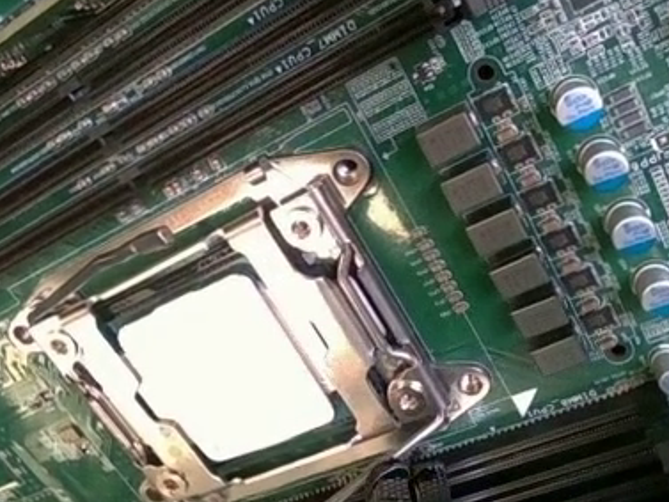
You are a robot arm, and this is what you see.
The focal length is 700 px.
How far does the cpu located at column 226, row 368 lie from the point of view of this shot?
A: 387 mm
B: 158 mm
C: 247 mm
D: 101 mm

B

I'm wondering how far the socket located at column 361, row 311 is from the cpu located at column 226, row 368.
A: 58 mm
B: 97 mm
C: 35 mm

C

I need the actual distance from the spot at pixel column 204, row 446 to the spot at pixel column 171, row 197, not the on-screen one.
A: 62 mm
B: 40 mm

A

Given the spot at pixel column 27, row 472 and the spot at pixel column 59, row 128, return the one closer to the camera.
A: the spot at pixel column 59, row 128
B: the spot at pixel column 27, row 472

A

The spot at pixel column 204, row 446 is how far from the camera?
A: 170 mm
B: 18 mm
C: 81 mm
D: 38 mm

A

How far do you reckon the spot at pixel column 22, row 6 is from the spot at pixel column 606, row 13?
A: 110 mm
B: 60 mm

A

